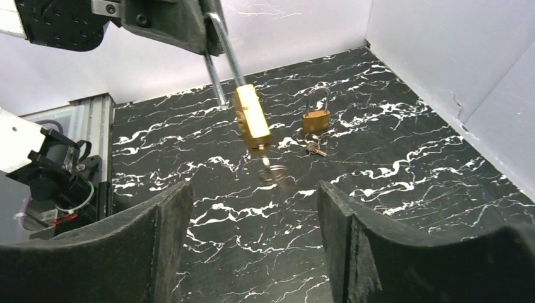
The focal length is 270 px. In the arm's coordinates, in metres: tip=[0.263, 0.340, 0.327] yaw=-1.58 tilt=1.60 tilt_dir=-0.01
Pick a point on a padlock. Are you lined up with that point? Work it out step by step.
Padlock: pixel (315, 118)
Where the gripper would land if lowered straight down: (253, 186)
Error right in the image ~ 0.099 m
Error up in the image ~ 0.335 m
Image right, in the arm's axes = (cos(yaw), sin(yaw)) = (cos(-1.58), sin(-1.58)) = (-0.009, -1.000)
Image up, in the arm's axes = (-sin(yaw), cos(yaw)) = (1.000, -0.009)
Move = error right * image right + error up * image up = 0.099 * (-0.009, -1.000) + 0.335 * (1.000, -0.009) = (0.334, -0.102) m
New position = tip + move = (0.263, 0.340) + (0.334, -0.102) = (0.597, 0.238) m
Length of the move = sqrt(0.334**2 + (-0.102)**2) = 0.349 m
Lined up (within 0.02 m)? 0.349 >= 0.02, so no
